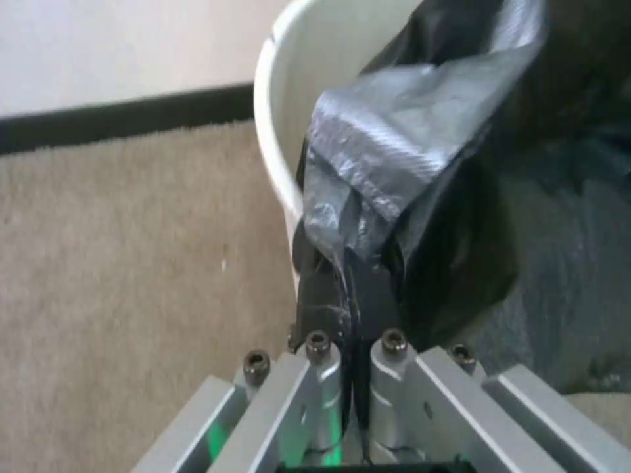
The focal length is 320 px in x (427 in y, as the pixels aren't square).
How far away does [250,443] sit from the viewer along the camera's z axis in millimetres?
68
